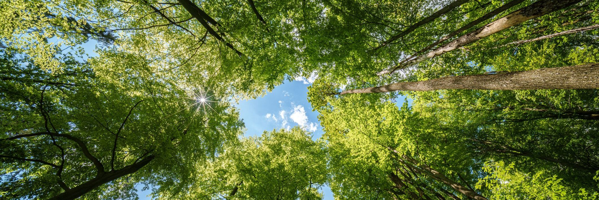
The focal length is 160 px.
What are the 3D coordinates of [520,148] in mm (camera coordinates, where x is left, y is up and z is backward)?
(-11880, -2601, -8562)

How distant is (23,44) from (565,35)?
2169 cm

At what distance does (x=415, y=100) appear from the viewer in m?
9.56

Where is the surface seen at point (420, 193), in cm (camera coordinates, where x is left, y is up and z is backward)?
(-614, -475, -805)

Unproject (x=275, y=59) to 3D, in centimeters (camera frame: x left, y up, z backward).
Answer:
(136, 228, -898)

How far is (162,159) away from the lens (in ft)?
21.2

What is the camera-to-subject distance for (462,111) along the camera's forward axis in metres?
10.4

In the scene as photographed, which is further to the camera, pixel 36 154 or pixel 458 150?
pixel 458 150

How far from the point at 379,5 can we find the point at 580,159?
11718mm

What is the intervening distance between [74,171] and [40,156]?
1.01 m

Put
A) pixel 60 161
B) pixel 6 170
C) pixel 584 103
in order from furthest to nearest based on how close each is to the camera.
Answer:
pixel 584 103 > pixel 60 161 > pixel 6 170

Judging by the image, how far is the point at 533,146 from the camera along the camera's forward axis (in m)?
8.34

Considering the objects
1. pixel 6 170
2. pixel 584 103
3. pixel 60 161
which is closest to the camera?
pixel 6 170

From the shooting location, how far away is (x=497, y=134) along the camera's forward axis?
937 centimetres

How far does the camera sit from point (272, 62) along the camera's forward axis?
902cm

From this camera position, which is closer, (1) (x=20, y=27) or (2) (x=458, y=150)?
(1) (x=20, y=27)

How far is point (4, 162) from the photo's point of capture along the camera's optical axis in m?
4.63

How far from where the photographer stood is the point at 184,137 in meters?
7.58

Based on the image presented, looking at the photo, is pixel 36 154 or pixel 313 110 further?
pixel 313 110

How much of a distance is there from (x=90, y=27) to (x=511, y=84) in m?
14.5

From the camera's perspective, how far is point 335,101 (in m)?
11.1

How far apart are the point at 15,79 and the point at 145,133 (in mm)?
5139

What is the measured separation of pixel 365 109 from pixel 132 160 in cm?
1268
